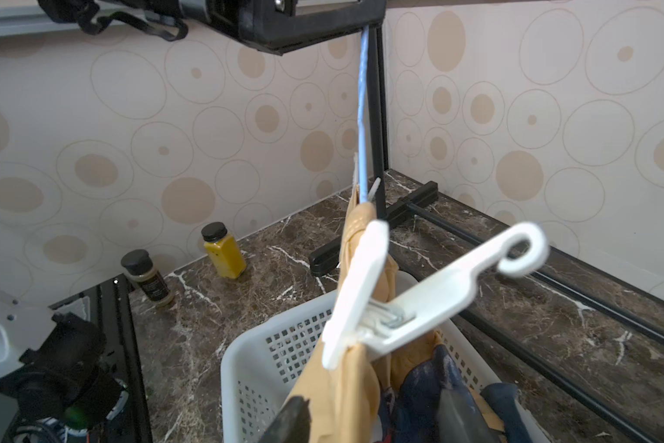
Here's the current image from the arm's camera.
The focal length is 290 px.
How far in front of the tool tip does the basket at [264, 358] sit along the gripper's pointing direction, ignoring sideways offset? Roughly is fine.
Approximately 0.21 m.
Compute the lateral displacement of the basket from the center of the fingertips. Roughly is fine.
From here, 0.15 m left.
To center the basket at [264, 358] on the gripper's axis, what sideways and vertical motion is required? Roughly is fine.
It's 0.15 m left and 0.21 m down.
